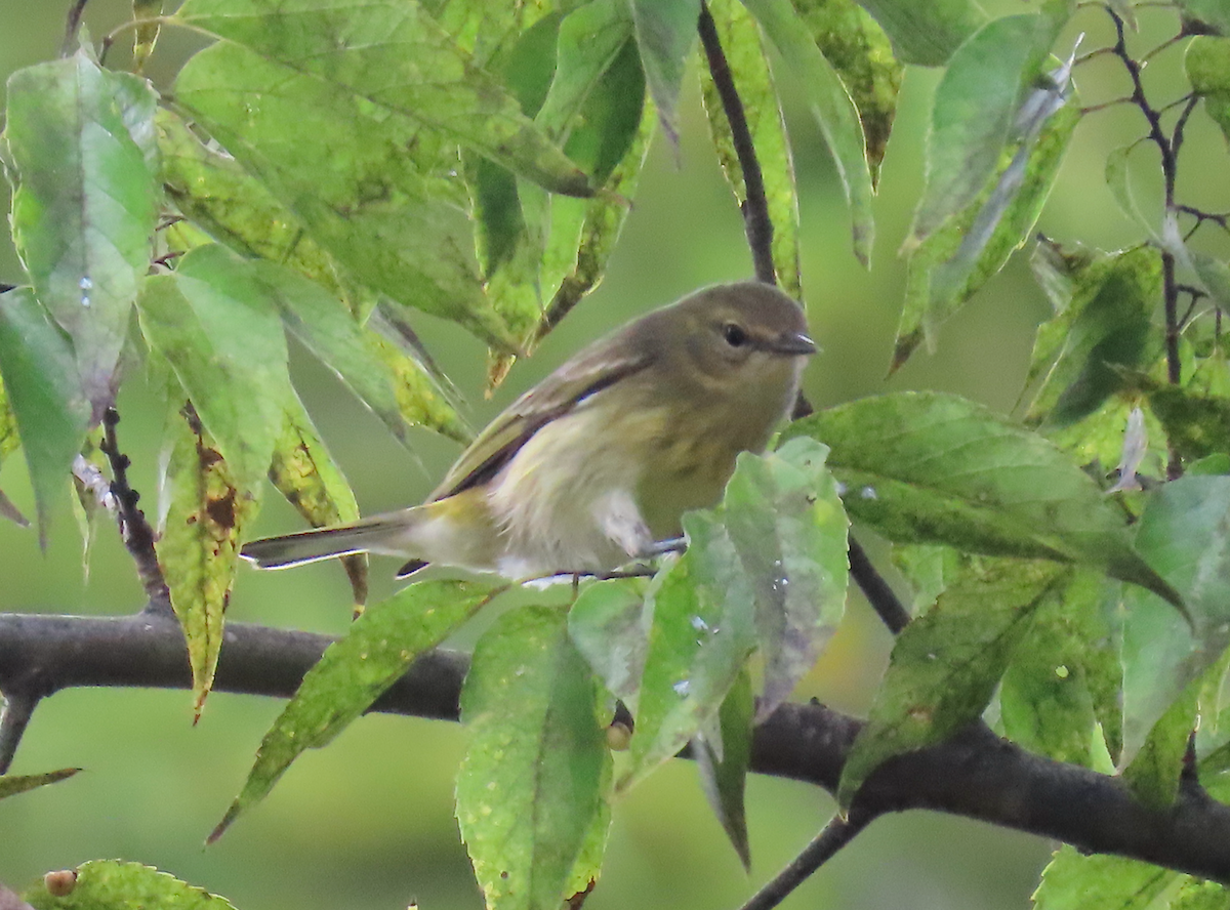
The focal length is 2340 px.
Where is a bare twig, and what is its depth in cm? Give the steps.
Location: (133, 521)
Endpoints: (104, 414), (160, 611)
Apparent size = sqrt((160 - 104)^2 + (611 - 414)^2) = 205 px
Real size: about 3.9 cm
Depth = focal length * real size / apparent size = 2340 * 3.9 / 205 = 44.5 cm
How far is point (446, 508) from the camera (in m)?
0.664
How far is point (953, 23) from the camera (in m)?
0.382
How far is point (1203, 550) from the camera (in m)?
0.362
